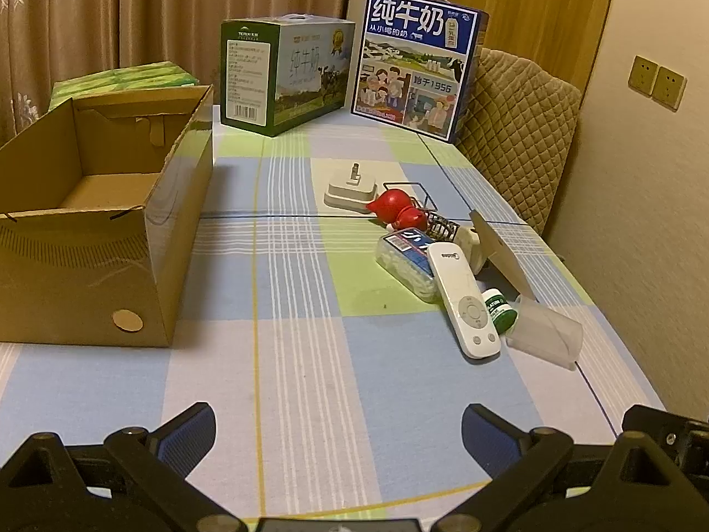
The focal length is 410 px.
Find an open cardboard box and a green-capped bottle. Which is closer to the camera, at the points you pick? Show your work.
Open cardboard box: at (75, 222), depth ≈ 22.2 cm
Green-capped bottle: at (499, 310), depth ≈ 35.7 cm
Compare the depths: 22.2 < 35.7
Closer: open cardboard box
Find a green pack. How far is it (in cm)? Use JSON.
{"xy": [124, 81], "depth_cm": 59.2}
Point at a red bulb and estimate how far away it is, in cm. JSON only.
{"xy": [395, 203], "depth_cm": 46.9}
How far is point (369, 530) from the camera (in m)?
0.059
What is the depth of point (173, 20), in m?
1.195
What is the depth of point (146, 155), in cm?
50.7
